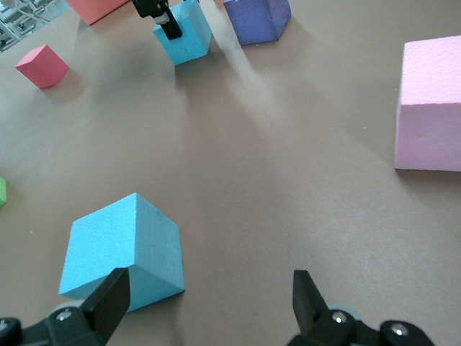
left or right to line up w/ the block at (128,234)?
left

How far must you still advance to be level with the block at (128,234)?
approx. 2.8 cm

